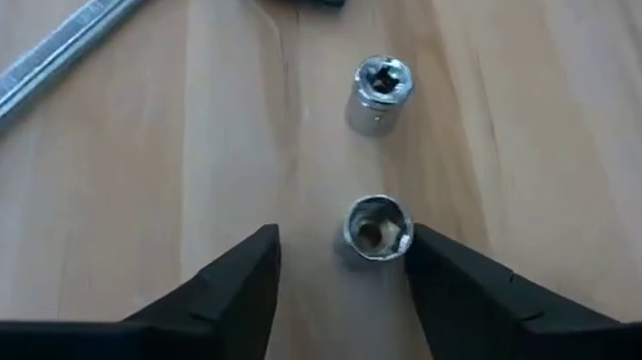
The range from the camera to point x=390, y=238 is 10.2 cm.
In the real scene, point x=219, y=41 and point x=145, y=106 are separated by 3.3 cm, point to point.
The depth of point x=191, y=89 is 12.4 cm.
Looking through the camera, point x=430, y=314 is about 9.0 cm away.
